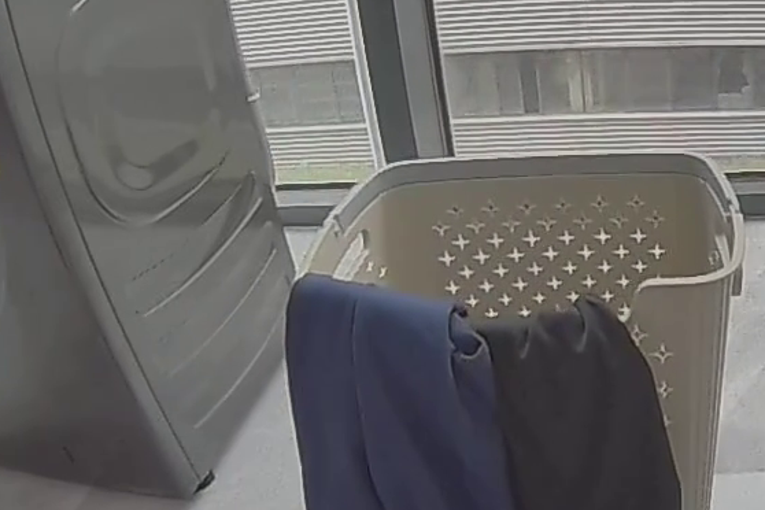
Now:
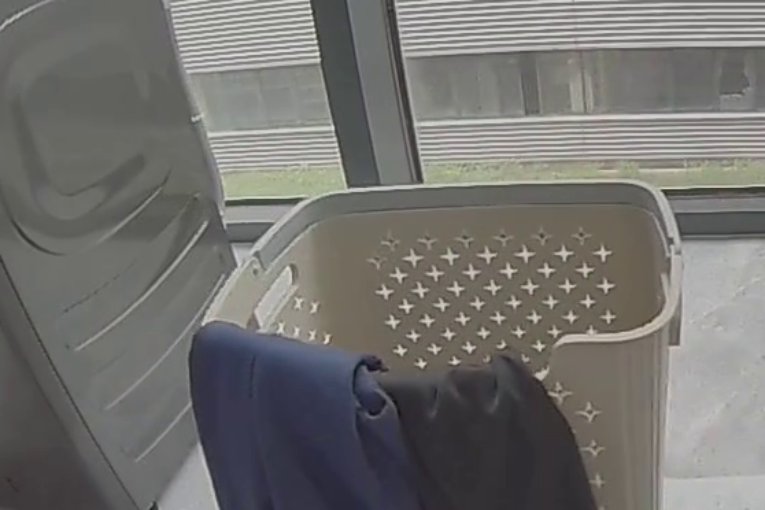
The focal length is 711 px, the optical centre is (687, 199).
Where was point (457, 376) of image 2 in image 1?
[544, 319]
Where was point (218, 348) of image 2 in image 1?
[316, 299]
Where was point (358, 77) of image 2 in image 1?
[400, 65]
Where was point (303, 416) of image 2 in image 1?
[401, 359]
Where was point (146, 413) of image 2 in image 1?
[202, 383]
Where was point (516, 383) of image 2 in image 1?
[600, 324]
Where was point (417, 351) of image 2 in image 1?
[486, 309]
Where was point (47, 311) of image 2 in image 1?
[117, 279]
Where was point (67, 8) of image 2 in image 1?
out of view
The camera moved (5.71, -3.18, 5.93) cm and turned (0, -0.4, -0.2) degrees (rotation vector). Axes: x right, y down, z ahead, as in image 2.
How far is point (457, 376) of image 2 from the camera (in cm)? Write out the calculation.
In image 1: (544, 319)
Lens distortion: too large to triangulate
Depth by eye ≈ 48.2 cm
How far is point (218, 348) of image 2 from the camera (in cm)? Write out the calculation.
In image 1: (316, 299)
Lens distortion: too large to triangulate
Depth by eye ≈ 45.5 cm
